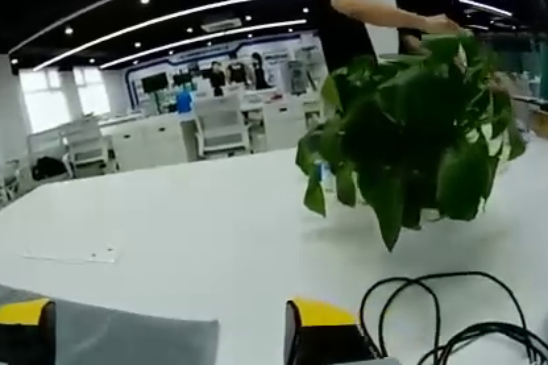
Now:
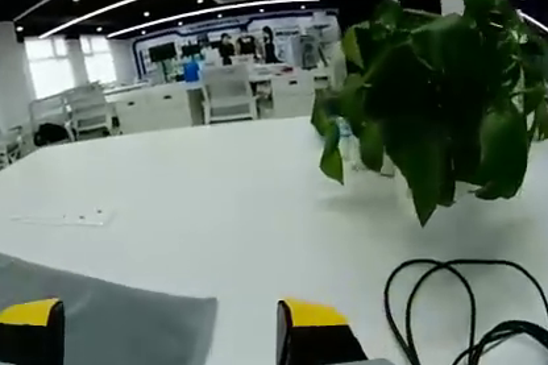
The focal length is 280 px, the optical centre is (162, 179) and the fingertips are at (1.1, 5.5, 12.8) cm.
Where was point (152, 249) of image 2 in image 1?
[159, 282]
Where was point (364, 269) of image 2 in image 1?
[342, 290]
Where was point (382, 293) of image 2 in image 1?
[358, 309]
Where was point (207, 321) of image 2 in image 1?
[211, 341]
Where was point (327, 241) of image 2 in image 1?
[310, 268]
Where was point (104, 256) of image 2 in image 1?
[117, 289]
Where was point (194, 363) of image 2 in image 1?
out of view
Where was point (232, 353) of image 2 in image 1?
out of view
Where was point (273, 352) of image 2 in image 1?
[281, 353]
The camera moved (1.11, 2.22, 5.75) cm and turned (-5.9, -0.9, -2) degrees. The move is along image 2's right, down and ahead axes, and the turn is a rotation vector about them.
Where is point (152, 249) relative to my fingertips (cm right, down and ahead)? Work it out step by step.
Match in image 1: (159, 282)
Lens distortion: small
Without the rotation = (159, 282) rotated by (5.9, 0.9, 2) degrees = (160, 250)
Disparity in x = 160 - 152 = 8 px, too small to triangulate
Depth by eye ≈ 36.2 cm
Right of the camera ≈ -1.3 cm
Down from the camera ≈ 9.2 cm
Offset = (right, down, depth) - fingertips = (-1.3, 9.2, 36.2) - (1.1, 5.5, 12.8) = (-2.4, 3.7, 23.4) cm
Between the fingers? no
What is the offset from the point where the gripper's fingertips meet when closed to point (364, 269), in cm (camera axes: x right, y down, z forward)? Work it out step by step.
Match in image 1: (342, 290)
Lens distortion: too large to triangulate
Depth by eye ≈ 23.3 cm
Right of the camera ≈ 21.8 cm
Down from the camera ≈ 9.7 cm
Offset = (right, down, depth) - fingertips = (21.8, 9.7, 23.3) - (1.1, 5.5, 12.8) = (20.7, 4.2, 10.5) cm
Between the fingers? no
